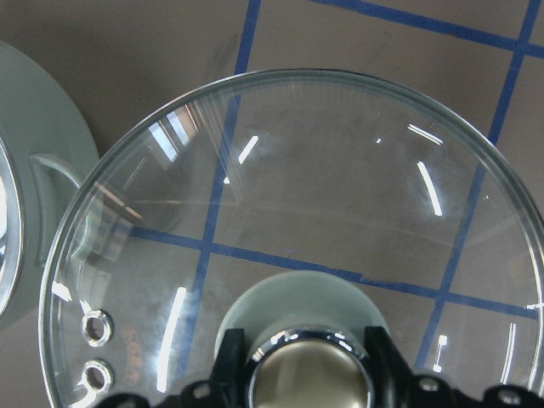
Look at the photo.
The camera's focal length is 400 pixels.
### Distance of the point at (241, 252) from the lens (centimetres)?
39.1 cm.

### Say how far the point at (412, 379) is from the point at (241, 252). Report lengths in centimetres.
28.8 cm.

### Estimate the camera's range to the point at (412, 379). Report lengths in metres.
0.113 m.

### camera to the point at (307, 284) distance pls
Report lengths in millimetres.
159 mm.

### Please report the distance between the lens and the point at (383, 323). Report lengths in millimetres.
159 mm.

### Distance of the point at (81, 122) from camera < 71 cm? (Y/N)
Y.

